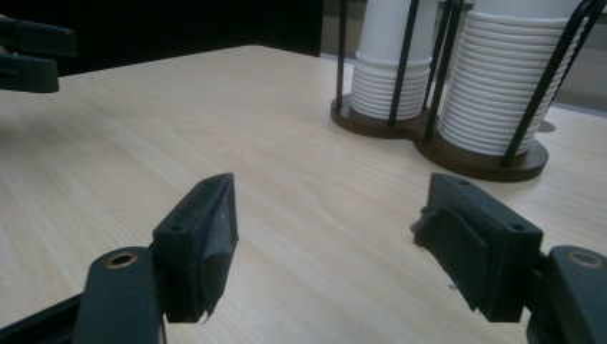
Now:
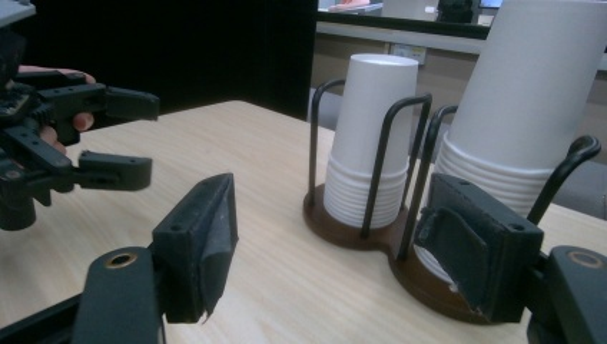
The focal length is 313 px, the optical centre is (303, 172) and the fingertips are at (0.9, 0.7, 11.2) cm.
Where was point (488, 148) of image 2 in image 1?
[512, 2]
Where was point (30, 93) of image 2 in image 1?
out of view
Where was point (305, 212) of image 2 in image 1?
[334, 112]
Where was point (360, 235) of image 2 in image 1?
[387, 124]
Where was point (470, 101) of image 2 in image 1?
out of view
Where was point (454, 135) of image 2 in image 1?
[479, 5]
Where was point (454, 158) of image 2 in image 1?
[480, 23]
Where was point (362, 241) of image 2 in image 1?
[390, 127]
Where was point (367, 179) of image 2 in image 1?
[394, 67]
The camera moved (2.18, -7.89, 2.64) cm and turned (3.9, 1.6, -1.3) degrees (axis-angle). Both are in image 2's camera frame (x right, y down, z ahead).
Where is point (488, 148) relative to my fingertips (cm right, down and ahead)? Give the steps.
Match in image 1: (512, 2)
Lens distortion: small
Without the rotation = (512, 2) rotated by (-3.9, -1.6, 1.3) degrees = (496, 36)
Disparity in y = 36 - 148 = -112 px
Pixels from centre = 36 - 172 = -136 px
Depth = (focal length · move down - pixels from centre · move ahead) / disparity = (313 · (-7.89) - (-136) · 2.64) / (-112) = (-2469.57 - (-359.04)) / (-112) = -2110.53 / (-112) = 18.8 cm
Right of the camera ≈ 11.3 cm
Down from the camera ≈ -1.4 cm
Offset = (right, down, depth) - fingertips = (11.3, -1.4, 18.8) - (0.9, 0.7, 11.2) = (10.4, -2.1, 7.6) cm
Between the fingers? no
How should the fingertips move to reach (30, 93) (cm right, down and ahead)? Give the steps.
Match in image 1: out of view, so can't triangulate
Depth by eye ≈ 20.5 cm
Right of the camera ≈ -18.1 cm
Down from the camera ≈ -5.2 cm
Offset = (right, down, depth) - fingertips = (-18.1, -5.2, 20.5) - (0.9, 0.7, 11.2) = (-19.0, -5.9, 9.3) cm
Between the fingers? no
